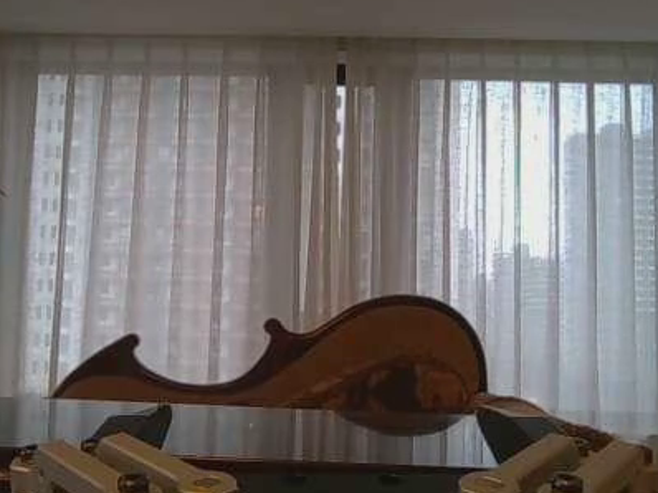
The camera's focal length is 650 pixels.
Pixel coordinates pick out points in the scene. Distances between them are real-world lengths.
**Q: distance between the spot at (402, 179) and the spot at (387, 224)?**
0.8 feet

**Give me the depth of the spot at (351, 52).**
10.7 feet

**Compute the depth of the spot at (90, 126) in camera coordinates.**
10.4 feet

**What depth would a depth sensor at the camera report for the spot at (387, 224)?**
10.4 feet

